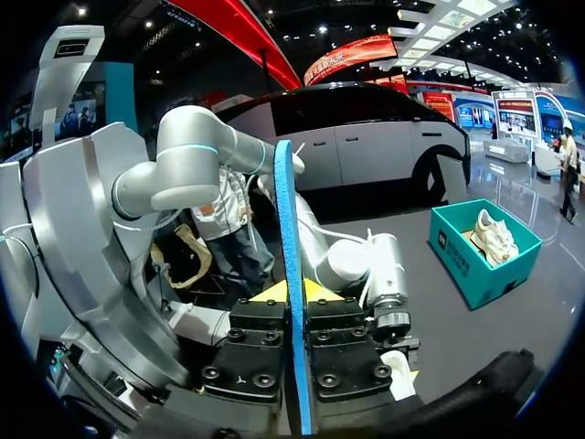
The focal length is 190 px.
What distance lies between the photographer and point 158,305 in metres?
0.78

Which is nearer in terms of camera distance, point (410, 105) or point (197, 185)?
point (197, 185)

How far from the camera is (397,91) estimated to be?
6.502 feet

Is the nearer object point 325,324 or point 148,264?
point 325,324

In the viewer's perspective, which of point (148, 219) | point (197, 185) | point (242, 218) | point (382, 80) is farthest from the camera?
point (382, 80)

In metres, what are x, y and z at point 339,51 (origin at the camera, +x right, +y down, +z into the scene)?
(1.132, -4.191, 3.757)

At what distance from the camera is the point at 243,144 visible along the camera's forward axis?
40.5 cm

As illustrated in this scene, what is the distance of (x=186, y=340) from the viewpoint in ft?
2.10

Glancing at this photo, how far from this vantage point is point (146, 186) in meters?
0.29

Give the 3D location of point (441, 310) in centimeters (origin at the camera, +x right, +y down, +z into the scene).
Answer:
(37.6, 25.9, 34.6)

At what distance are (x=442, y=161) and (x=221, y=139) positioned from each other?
0.88 metres

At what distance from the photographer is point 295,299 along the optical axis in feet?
0.30

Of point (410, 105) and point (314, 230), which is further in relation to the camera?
point (410, 105)

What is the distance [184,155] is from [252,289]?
1.32m

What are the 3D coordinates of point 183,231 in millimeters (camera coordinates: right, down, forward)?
(-1204, 227, 1802)

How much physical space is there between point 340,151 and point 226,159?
225.2 centimetres

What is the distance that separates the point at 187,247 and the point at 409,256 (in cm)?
197.7

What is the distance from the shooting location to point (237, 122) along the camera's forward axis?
2.52 meters

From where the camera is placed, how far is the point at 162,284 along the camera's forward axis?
86.4 centimetres

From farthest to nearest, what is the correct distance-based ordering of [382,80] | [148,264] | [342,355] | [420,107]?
[382,80] > [420,107] > [148,264] > [342,355]

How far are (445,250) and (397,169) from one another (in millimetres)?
2179

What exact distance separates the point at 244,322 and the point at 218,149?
1.085 feet

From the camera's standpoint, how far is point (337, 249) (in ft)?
1.37
